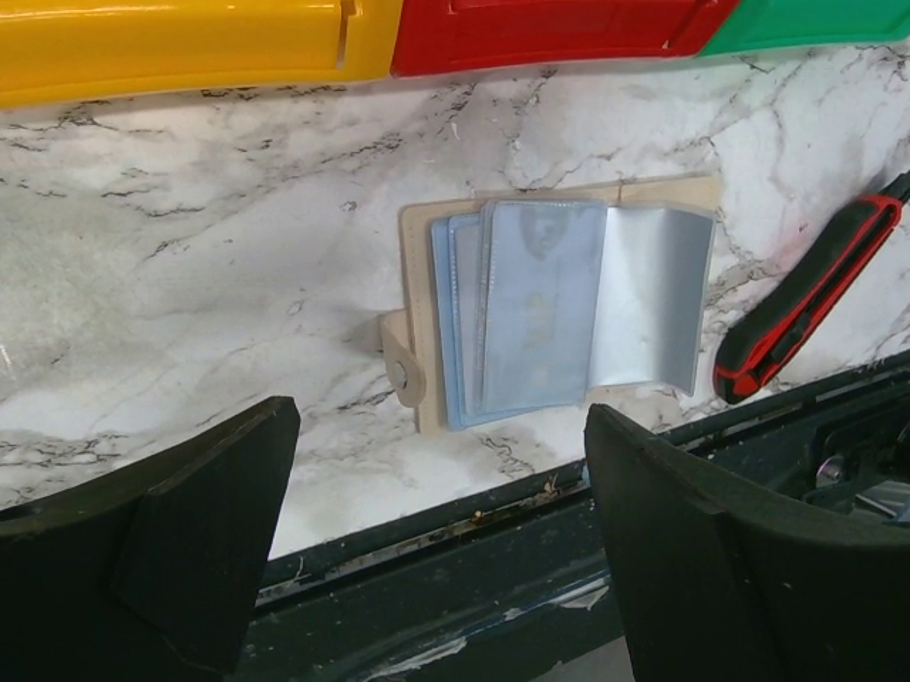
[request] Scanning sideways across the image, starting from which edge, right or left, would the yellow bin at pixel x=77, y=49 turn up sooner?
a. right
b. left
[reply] b
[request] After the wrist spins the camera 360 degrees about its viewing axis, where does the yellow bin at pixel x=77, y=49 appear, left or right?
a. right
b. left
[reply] b
